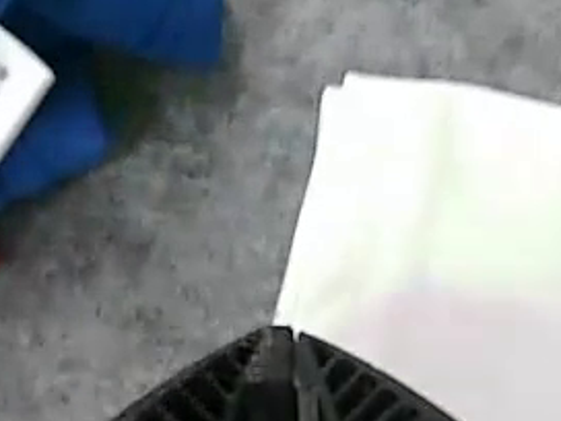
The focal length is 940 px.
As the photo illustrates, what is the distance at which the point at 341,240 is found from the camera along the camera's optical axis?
16.0 cm

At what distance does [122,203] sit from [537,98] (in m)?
0.07

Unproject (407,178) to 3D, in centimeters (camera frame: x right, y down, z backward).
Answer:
(2.2, -0.6, -16.1)

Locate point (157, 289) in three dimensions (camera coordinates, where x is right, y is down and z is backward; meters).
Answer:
(-0.020, 0.013, -0.159)

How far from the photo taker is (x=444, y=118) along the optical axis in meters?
0.16

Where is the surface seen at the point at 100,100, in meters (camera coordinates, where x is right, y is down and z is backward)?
(-0.031, -0.019, -0.163)

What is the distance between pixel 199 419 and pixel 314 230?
0.06m

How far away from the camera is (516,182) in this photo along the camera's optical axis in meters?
0.16

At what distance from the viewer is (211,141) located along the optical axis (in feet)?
0.53

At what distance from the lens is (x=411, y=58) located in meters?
0.16

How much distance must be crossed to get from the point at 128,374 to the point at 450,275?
0.06m

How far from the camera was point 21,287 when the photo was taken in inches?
6.25

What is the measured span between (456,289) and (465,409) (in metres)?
0.02

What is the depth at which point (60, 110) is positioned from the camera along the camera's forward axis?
14.6cm

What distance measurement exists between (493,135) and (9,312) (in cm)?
8.7

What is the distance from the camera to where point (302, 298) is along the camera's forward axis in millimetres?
159

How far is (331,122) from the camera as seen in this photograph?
0.16 metres

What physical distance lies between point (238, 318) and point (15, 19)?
0.199ft
